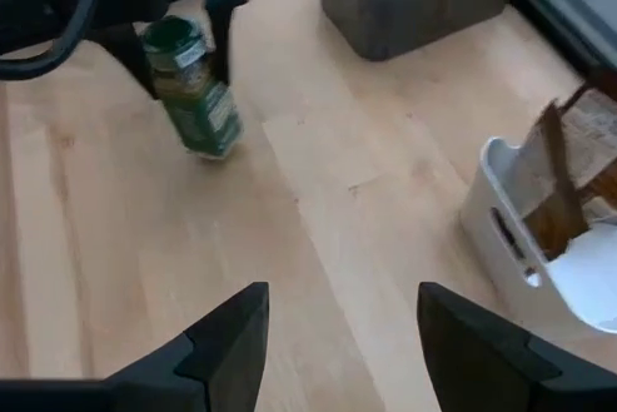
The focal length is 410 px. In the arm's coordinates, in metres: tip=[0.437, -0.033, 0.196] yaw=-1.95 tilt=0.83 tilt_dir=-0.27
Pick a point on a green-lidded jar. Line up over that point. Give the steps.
Green-lidded jar: at (195, 95)
Spot straight below the gripper: (355, 379)
Error right in the picture ~ -0.104 m
Error up in the picture ~ 0.186 m
Picture right, in the arm's axes = (cos(yaw), sin(yaw)) = (cos(-1.95), sin(-1.95)) = (-0.370, -0.929)
Picture up, in the arm's axes = (-sin(yaw), cos(yaw)) = (0.929, -0.370)
Move = error right * picture right + error up * picture up = -0.104 * (-0.370, -0.929) + 0.186 * (0.929, -0.370) = (0.211, 0.028) m
Goal = tip + move = (0.437, -0.033) + (0.211, 0.028) = (0.648, -0.005) m
Distance to move = sqrt(0.211**2 + 0.028**2) = 0.213 m
Lined up before the move (within 0.02 m)? 0.213 >= 0.02, so no
